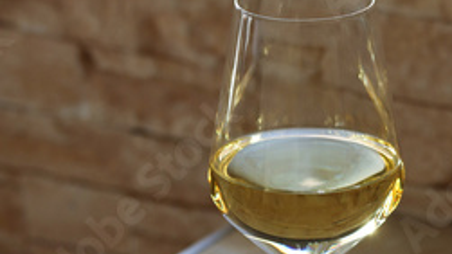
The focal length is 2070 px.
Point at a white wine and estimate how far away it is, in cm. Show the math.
Pixel: (307, 182)
Opposite edges: (211, 184), (402, 181)
Apparent size = sqrt((402 - 211)**2 + (184 - 181)**2) = 191 px
Actual size ~ 8.4 cm
Distance from the camera = focal length * actual size / apparent size = 2070 * 8.4 / 191 = 91.0 cm
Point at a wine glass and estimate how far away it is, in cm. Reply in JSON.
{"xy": [307, 193], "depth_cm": 89.5}
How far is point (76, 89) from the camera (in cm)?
136.8
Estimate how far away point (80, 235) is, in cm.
141.5
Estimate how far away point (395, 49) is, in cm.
122.7
